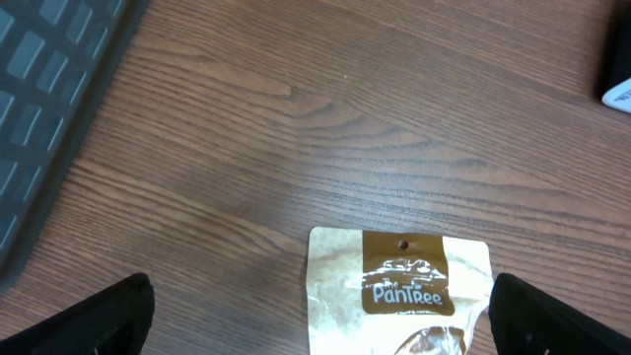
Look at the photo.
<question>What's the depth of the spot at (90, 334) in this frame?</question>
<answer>about 6.9cm</answer>
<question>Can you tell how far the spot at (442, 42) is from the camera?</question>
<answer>about 29.8cm</answer>
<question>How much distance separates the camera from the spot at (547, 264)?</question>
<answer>about 27.9cm</answer>
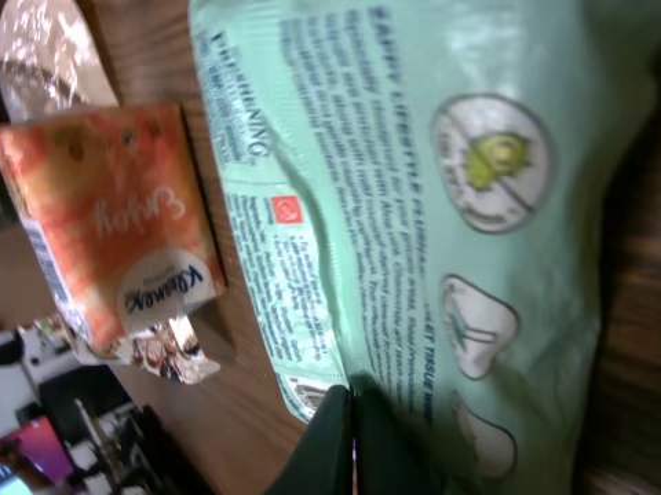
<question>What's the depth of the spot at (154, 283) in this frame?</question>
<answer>about 16.6cm</answer>
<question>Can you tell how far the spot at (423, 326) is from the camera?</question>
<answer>about 6.5cm</answer>
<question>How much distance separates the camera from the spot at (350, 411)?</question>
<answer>about 8.3cm</answer>
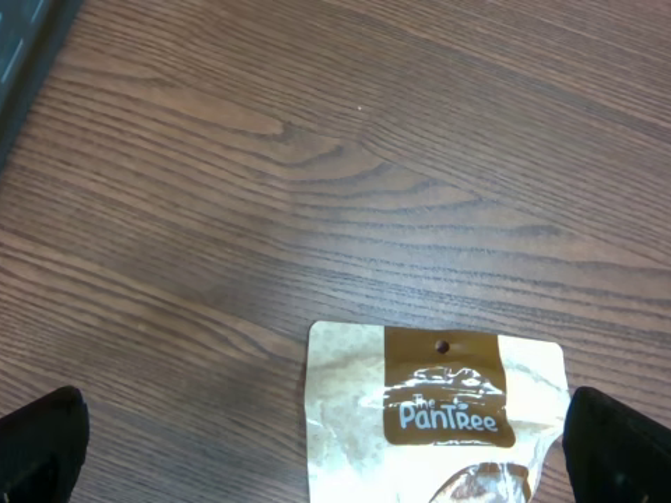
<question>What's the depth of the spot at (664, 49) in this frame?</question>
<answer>about 31.5cm</answer>
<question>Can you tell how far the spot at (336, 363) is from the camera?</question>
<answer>about 25.9cm</answer>
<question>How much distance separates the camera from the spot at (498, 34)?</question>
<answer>about 30.5cm</answer>
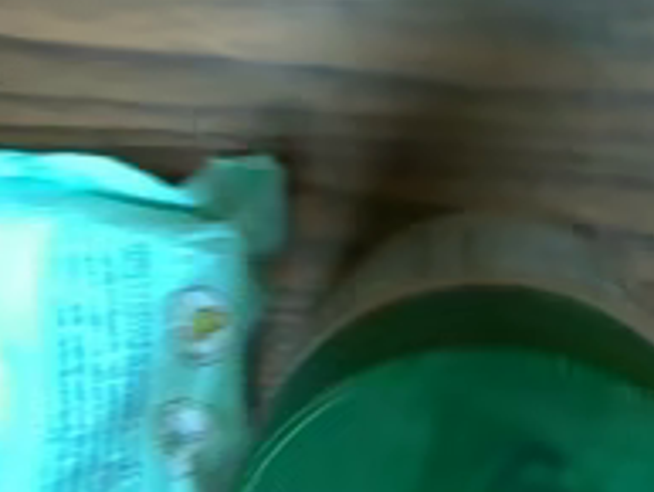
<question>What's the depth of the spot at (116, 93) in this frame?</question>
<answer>about 20.4cm</answer>
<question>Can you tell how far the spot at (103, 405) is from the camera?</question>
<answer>about 19.1cm</answer>
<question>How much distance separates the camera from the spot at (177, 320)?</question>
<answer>about 18.3cm</answer>
